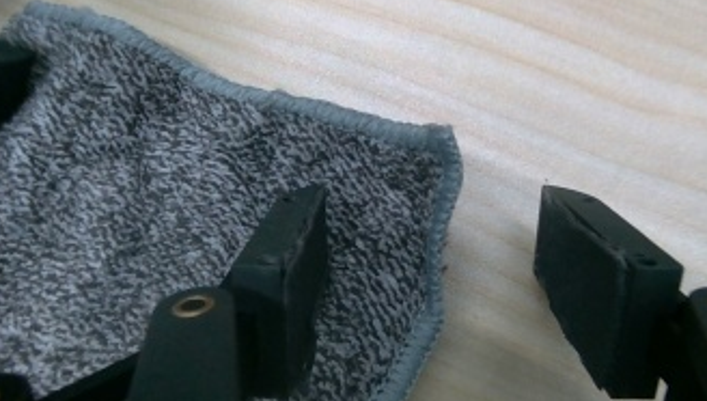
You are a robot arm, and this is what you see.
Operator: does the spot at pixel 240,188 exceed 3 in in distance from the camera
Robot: Yes.
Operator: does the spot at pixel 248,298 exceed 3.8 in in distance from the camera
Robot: No.
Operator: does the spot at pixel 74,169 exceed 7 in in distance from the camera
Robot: No.
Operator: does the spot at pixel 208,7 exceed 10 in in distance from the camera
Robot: No.
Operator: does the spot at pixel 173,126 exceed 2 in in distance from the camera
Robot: Yes.
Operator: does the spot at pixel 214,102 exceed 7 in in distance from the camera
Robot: No.
